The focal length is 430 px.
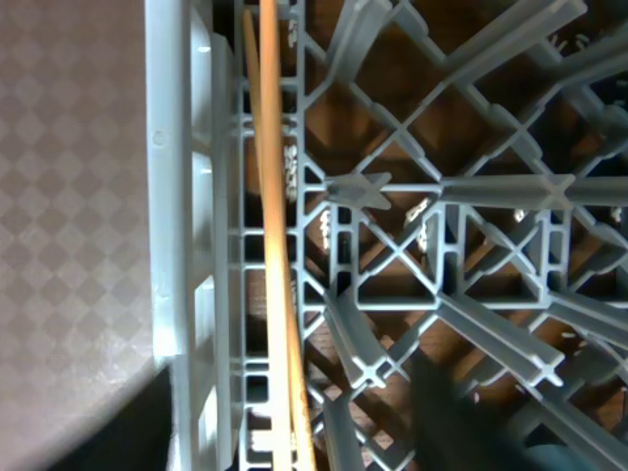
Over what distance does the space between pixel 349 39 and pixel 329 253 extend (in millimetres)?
94

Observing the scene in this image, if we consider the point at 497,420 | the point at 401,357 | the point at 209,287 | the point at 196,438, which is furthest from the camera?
the point at 497,420

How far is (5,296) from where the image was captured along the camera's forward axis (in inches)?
7.86

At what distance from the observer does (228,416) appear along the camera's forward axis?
165mm

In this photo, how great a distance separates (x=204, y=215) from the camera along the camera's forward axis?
0.468 feet

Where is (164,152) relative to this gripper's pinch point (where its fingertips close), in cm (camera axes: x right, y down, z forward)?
(-3.3, -5.6, 1.2)

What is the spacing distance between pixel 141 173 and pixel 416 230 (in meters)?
0.13

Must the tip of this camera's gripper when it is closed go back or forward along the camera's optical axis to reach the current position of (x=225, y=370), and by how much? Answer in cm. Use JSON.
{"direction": "forward", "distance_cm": 6.5}

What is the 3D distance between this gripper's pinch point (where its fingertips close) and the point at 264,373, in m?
0.11

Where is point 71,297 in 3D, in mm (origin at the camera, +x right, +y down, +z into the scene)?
(-119, 31, 202)

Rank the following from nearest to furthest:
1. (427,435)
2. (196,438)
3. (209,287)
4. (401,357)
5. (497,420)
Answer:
(427,435), (196,438), (209,287), (401,357), (497,420)

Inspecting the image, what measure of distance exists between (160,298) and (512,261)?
0.16 metres

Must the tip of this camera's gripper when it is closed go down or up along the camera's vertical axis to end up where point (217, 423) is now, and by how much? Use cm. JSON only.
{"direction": "down", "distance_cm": 3.4}

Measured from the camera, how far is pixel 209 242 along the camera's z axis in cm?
14.3

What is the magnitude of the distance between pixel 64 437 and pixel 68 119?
0.521ft

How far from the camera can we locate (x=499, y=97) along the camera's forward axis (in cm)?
20.4

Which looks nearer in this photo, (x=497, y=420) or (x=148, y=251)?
(x=148, y=251)

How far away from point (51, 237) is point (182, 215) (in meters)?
0.13

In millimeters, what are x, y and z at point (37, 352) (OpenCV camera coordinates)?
(-138, 58, 203)

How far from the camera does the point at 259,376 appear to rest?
0.20 meters

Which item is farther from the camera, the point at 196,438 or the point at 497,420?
the point at 497,420

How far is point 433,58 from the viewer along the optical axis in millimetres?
193

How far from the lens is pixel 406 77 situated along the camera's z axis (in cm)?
19.9

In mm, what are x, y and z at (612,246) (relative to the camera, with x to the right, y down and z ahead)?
(139, 5, 202)

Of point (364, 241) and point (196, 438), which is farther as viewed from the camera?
point (364, 241)

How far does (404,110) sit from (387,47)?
0.03 metres

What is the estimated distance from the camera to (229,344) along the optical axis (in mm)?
166
